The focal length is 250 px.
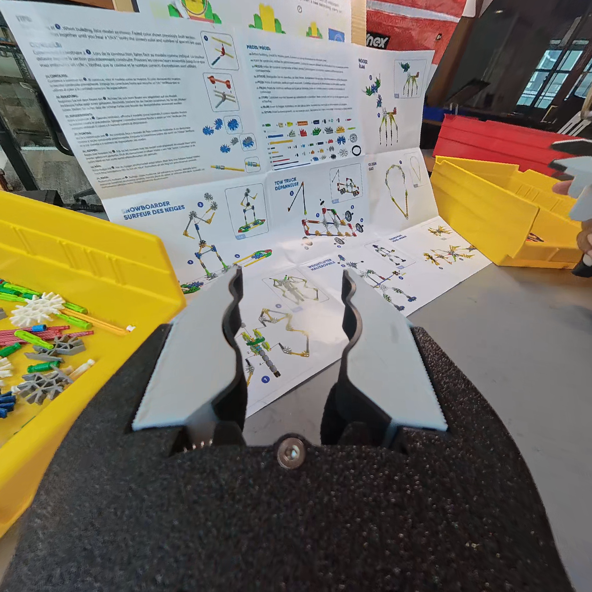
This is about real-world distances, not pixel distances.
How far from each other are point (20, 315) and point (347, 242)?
394 millimetres

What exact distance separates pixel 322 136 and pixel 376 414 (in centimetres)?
39.1

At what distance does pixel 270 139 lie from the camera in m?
0.32

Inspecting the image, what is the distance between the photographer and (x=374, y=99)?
394 millimetres

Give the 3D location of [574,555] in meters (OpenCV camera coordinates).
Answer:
(0.169, 0.157, 0.150)

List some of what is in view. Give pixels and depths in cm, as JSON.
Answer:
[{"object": "instruction sheet", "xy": [288, 237], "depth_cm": 37.4}]

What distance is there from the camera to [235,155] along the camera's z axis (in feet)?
0.98

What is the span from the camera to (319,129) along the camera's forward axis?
0.35m

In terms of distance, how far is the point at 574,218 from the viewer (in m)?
0.28

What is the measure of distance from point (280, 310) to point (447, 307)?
21.5 centimetres

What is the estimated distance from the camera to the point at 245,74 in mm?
275

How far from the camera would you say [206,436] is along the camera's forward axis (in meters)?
0.07

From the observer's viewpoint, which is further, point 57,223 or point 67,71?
point 67,71

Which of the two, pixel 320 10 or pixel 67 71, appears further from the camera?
pixel 320 10

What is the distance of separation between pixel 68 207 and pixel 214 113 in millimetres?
2082

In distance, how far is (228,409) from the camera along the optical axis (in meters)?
0.07

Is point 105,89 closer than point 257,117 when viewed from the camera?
Yes

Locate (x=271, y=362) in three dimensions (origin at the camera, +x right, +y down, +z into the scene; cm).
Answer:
(-2.2, 6.0, 22.5)
